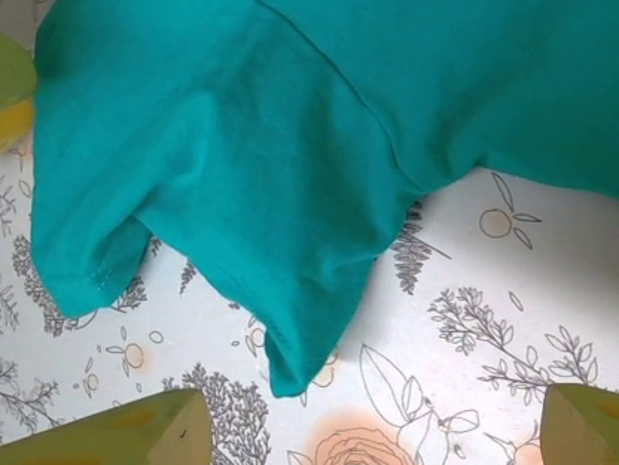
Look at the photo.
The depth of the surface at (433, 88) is 5.9 inches.
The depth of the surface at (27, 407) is 10.2 inches.
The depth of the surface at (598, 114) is 5.3 inches.
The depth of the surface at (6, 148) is 9.2 inches.
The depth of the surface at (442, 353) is 6.5 inches.
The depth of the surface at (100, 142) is 8.1 inches.
